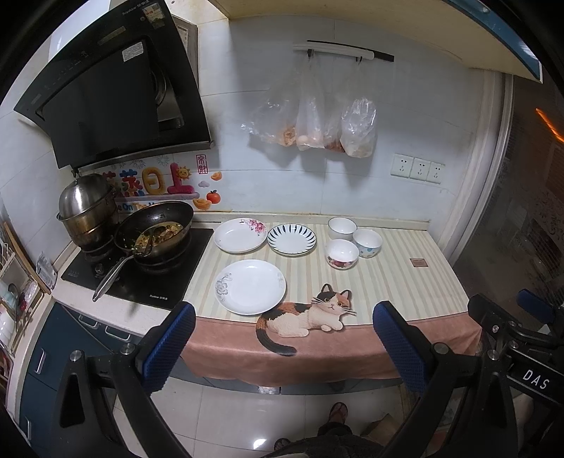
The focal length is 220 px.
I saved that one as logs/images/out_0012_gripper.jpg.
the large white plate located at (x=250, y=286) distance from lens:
63.2 cm
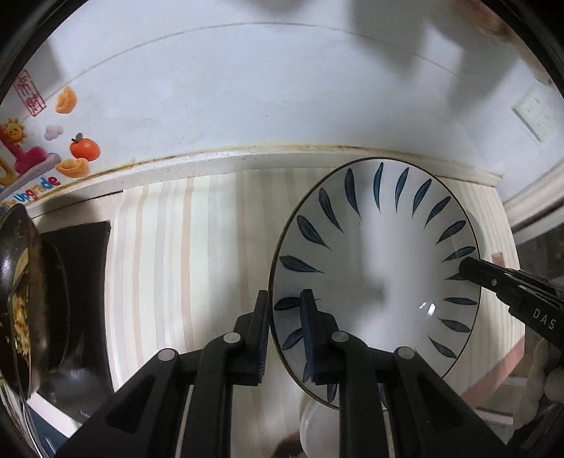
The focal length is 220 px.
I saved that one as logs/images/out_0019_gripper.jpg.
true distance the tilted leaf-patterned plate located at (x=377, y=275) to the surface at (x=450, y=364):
10.0 cm
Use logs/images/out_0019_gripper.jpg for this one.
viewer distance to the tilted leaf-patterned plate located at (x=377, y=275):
15.0 cm
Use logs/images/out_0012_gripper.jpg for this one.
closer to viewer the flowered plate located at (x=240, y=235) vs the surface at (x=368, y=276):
the surface at (x=368, y=276)
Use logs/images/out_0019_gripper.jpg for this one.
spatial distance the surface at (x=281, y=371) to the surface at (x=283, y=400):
4.5 cm
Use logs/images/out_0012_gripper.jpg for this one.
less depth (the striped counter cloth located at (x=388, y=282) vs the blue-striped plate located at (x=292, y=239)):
the striped counter cloth
